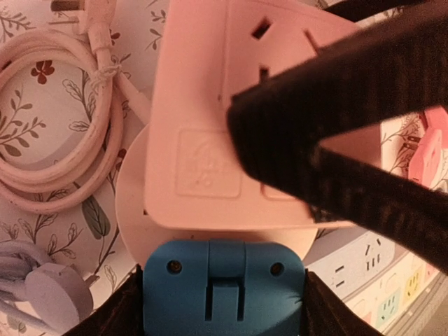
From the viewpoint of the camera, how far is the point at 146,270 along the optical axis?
0.252 feet

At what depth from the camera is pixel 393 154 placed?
0.602 feet

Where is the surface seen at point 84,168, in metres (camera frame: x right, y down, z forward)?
(-0.076, 0.002, 0.117)

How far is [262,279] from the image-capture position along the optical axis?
7.7 centimetres

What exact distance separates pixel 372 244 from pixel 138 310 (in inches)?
6.07

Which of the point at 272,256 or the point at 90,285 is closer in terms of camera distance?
the point at 272,256

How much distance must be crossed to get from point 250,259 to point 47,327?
0.113 metres

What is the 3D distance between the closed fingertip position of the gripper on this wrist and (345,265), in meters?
0.092

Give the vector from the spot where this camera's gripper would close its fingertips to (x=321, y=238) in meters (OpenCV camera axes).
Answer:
(0.066, -0.003, 0.051)

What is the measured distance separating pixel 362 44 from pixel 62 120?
0.140 m

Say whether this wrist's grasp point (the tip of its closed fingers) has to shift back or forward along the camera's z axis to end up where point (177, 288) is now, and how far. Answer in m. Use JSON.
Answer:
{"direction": "back", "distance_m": 0.019}

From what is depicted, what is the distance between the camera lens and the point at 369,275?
14.2 cm

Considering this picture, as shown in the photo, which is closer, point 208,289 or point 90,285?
point 208,289

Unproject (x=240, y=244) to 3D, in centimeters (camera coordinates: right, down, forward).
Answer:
(0.7, 2.8, 8.1)

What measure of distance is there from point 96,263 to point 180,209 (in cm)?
11.3

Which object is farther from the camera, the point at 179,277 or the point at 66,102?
the point at 66,102

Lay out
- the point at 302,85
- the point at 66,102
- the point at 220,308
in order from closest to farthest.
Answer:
1. the point at 302,85
2. the point at 220,308
3. the point at 66,102

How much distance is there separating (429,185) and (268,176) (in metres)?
0.233

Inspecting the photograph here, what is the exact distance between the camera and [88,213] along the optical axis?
11.8 centimetres

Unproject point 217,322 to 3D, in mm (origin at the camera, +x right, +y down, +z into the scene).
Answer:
(-1, 55, 72)

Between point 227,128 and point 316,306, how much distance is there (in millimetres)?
72

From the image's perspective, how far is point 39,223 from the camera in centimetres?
10.9

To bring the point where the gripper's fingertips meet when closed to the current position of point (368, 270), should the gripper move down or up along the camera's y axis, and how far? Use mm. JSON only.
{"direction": "down", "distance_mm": 26}

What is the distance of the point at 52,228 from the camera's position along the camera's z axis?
11.2cm

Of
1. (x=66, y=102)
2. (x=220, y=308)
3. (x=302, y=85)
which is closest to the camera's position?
(x=302, y=85)

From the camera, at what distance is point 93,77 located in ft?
0.355

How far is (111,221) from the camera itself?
0.399 feet
